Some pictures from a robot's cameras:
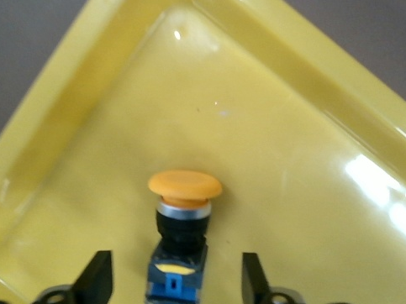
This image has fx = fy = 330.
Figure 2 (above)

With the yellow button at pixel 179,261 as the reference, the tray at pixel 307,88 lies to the right in the picture.
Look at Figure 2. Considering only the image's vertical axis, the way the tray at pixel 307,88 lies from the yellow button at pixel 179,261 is up.
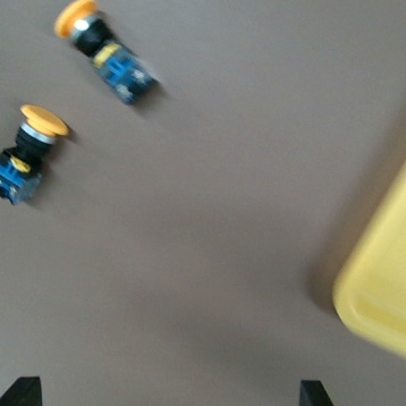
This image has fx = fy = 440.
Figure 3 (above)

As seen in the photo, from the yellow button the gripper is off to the right.
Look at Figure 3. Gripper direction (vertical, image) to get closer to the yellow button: up.
